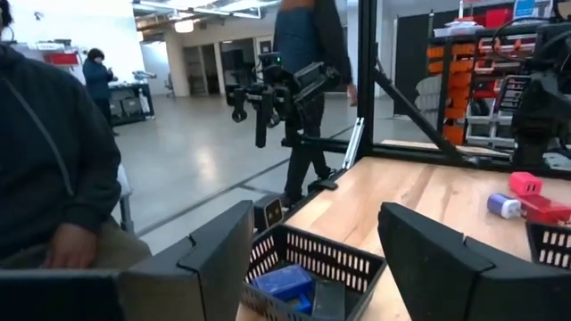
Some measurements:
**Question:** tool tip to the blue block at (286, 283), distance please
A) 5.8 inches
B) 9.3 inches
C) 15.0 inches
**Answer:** B)

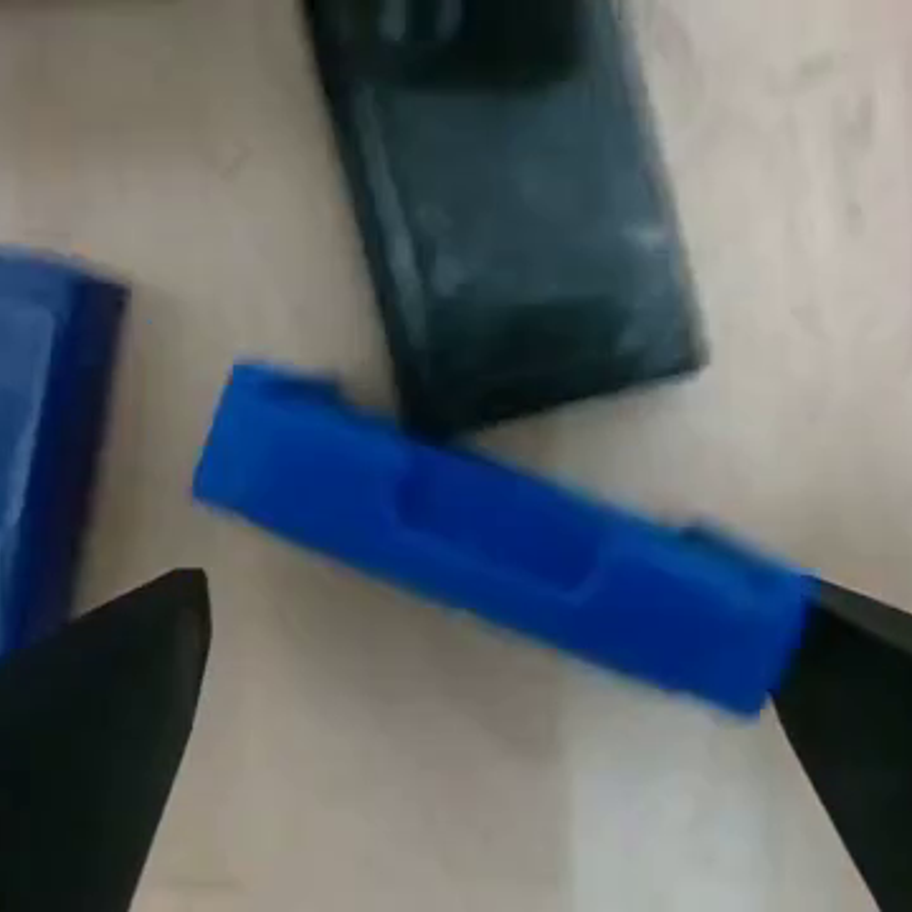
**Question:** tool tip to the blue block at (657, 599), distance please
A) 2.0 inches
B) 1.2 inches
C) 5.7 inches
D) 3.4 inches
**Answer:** B)

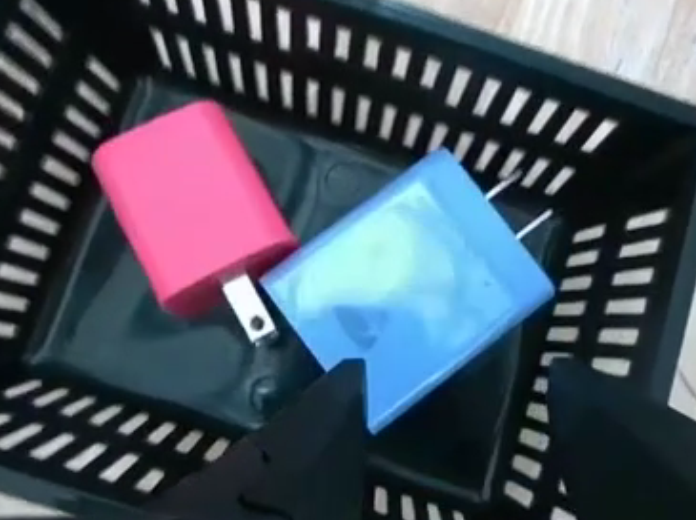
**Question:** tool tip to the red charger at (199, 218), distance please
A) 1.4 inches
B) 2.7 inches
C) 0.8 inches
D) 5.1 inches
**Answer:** B)

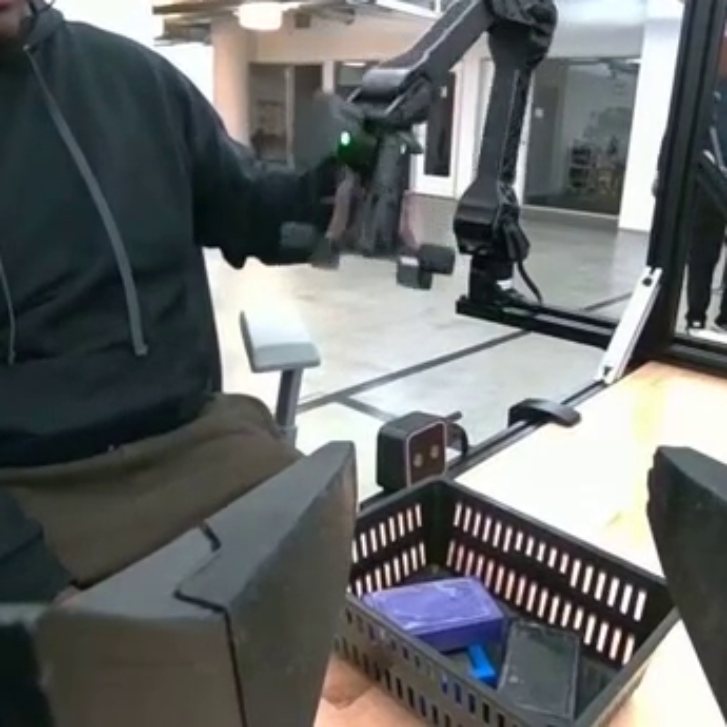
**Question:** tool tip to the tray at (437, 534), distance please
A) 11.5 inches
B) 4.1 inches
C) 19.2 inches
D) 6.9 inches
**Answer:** A)

